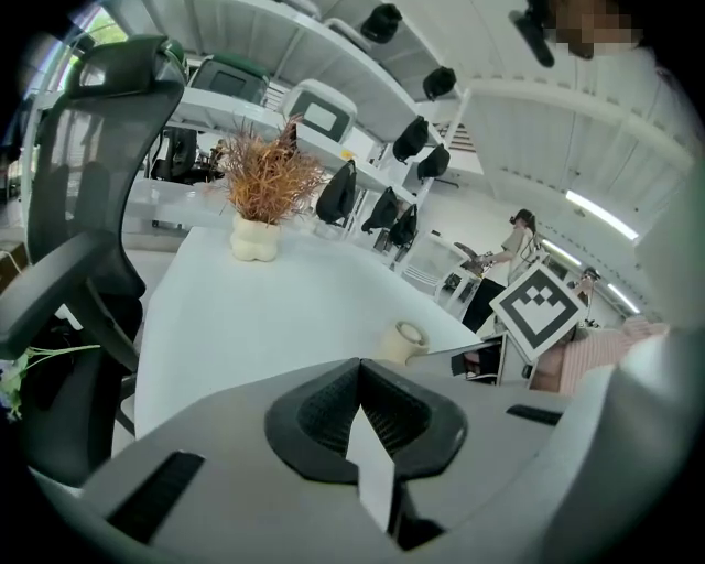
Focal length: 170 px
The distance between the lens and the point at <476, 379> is 4.8 inches.
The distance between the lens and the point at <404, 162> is 28.9 inches.
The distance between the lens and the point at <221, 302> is 7.2 inches.
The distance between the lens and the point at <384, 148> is 46.9 inches.
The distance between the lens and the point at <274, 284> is 10.5 inches.
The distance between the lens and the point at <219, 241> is 12.1 inches.
